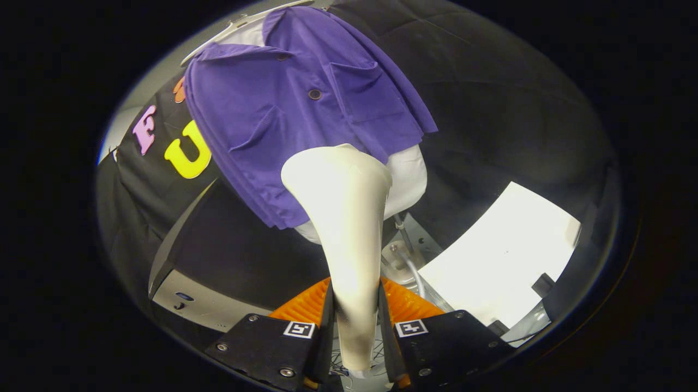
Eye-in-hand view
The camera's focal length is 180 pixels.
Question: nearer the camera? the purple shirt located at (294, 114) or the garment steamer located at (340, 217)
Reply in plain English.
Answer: The garment steamer is nearer.

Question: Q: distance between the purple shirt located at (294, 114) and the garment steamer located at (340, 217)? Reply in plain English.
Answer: Close to 22.7 centimeters.

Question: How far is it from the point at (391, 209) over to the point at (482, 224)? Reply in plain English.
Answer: Close to 28.6 centimeters.

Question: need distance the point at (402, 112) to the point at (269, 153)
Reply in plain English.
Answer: Straight line: 23.8 centimeters.

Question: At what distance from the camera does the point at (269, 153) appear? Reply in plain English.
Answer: Somewhere near 26.9 centimeters.

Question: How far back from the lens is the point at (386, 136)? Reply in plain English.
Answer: I'd estimate 27.9 centimeters.

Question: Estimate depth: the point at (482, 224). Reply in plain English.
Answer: About 40.0 centimeters from the camera.

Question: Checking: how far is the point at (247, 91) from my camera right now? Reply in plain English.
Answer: 20.3 centimeters from the camera.

